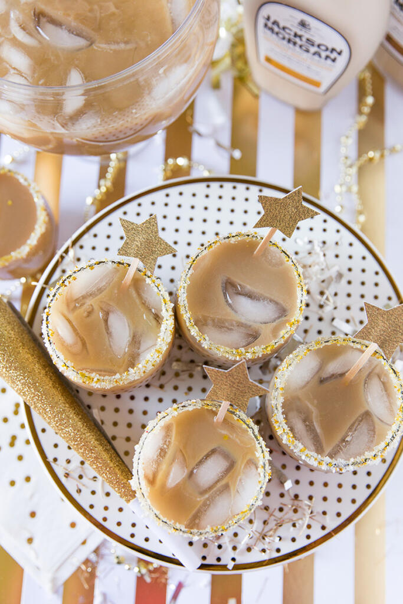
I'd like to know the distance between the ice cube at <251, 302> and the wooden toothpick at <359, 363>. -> 7.4 cm
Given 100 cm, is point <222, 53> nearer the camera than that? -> yes
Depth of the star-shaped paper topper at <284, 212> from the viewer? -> 48.2 cm
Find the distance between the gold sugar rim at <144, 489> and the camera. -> 48.7 cm
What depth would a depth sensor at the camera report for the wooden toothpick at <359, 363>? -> 48.6 cm
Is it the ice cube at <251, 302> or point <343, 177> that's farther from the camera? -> point <343, 177>
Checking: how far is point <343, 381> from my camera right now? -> 51.3 cm
